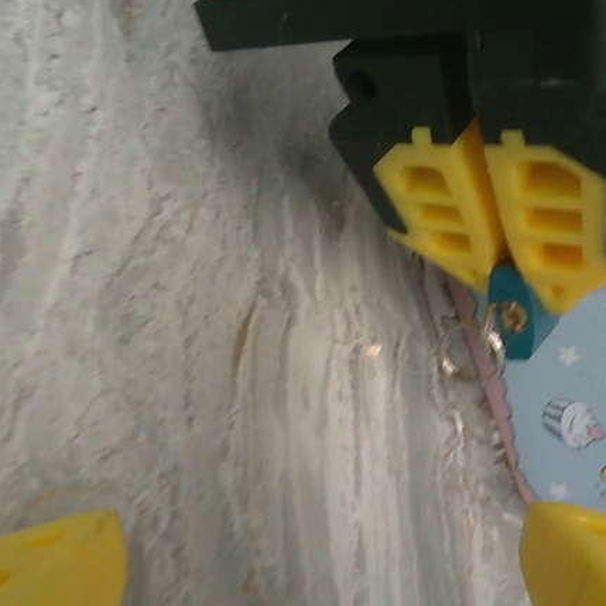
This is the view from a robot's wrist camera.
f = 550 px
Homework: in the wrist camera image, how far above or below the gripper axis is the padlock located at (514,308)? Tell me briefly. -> Target offset 0.7in up.
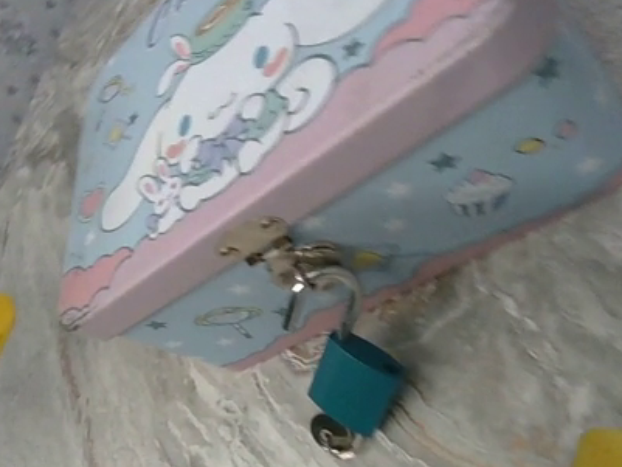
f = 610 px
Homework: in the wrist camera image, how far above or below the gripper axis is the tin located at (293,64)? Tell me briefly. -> Target offset 1.8in up.
